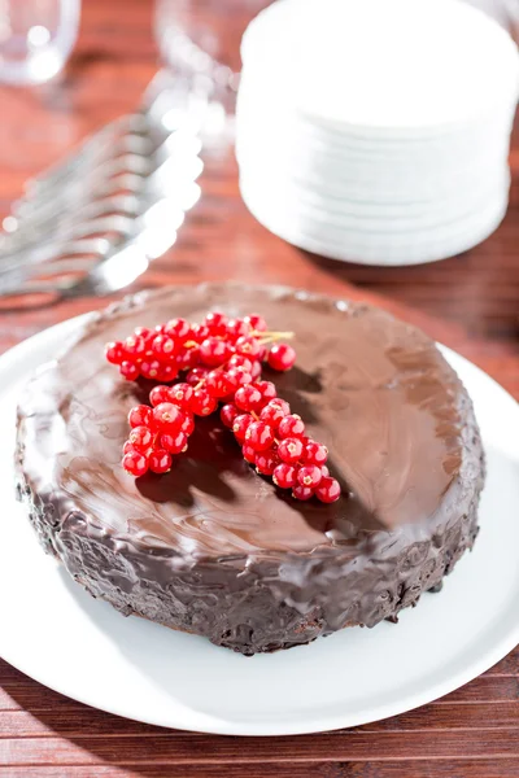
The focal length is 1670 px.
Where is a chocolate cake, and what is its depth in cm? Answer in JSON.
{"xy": [235, 510], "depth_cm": 74.8}
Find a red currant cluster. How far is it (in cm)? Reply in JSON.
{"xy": [216, 383], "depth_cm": 78.4}
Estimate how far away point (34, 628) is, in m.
0.76
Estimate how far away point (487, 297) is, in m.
1.01
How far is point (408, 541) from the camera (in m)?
0.74
